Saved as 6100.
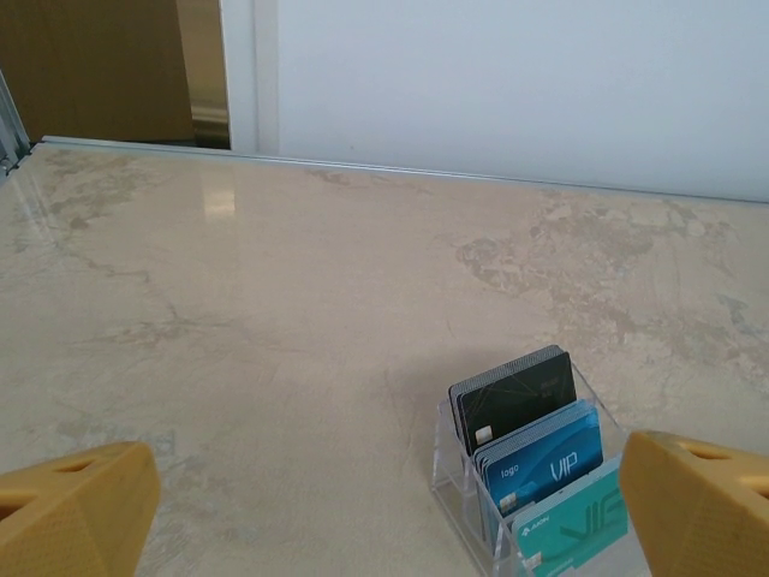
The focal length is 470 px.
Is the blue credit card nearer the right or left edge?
right
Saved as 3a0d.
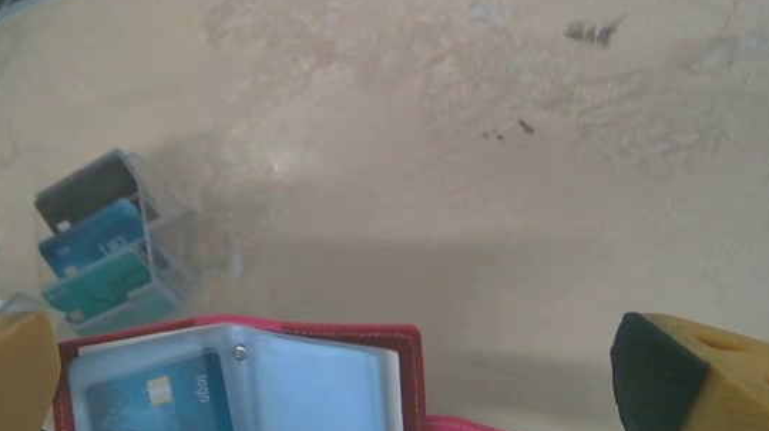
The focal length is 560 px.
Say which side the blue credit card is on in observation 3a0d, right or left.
left
